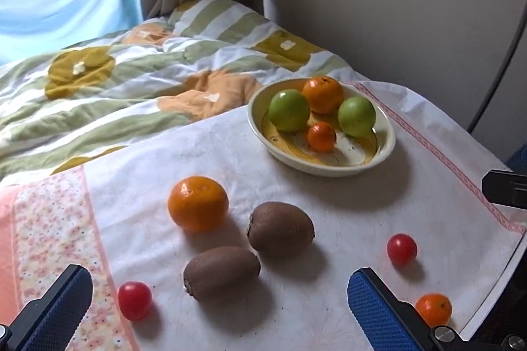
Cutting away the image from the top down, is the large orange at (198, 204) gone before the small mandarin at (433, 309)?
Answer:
Yes.
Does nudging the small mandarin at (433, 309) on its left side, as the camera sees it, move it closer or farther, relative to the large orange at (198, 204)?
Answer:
Farther.
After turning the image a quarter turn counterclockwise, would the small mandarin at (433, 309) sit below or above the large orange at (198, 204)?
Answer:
Above.
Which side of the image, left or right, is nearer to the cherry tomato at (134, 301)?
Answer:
Left.
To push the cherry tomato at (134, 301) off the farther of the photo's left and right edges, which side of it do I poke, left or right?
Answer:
Left.
